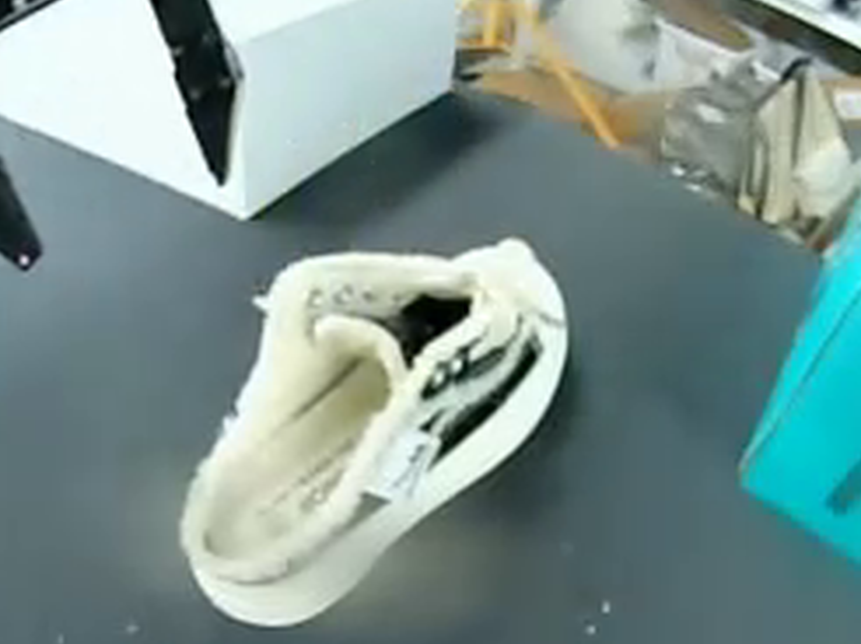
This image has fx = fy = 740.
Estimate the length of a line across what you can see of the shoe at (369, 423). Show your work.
Physical size ≈ 13.0 cm
Endpoints: (263, 298), (439, 507)
Size in pixels = √((439 − 263)² + (507 − 298)²) = 273 px
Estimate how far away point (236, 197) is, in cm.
49.2
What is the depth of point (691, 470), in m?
0.410
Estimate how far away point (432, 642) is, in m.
0.329
